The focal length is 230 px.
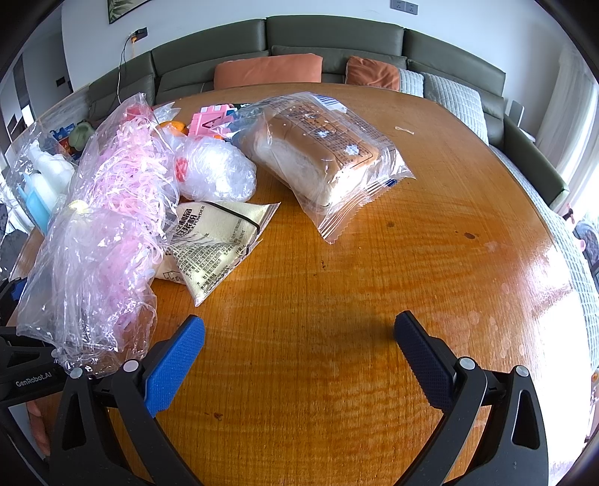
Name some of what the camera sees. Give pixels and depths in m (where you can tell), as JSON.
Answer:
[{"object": "crumpled clear wrap", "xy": [216, 172]}, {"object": "beige powder packet", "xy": [213, 243], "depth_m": 0.116}, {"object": "pink block toy", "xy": [207, 123], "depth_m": 0.151}, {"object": "bagged bread loaf", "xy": [318, 153], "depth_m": 0.121}]

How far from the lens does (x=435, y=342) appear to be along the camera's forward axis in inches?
2.83

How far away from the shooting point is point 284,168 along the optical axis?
0.133m

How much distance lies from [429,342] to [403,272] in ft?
0.180

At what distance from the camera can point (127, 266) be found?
90mm

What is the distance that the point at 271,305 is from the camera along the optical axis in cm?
11.2

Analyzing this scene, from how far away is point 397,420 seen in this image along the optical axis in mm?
75

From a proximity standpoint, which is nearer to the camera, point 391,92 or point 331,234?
point 331,234

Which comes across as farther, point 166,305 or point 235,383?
point 166,305

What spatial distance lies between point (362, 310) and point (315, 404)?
51 millimetres

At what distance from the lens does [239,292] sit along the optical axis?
11.6cm

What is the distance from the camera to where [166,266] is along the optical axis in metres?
0.107

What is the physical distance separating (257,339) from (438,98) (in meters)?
1.214

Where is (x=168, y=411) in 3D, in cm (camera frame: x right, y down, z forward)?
(-6.2, 7.6, 7.6)

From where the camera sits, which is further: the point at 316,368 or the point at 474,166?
the point at 474,166

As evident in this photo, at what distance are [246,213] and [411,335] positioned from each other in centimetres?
10.6

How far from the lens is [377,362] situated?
0.093 meters

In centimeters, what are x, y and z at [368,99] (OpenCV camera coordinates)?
(11.9, -26.1, 31.7)
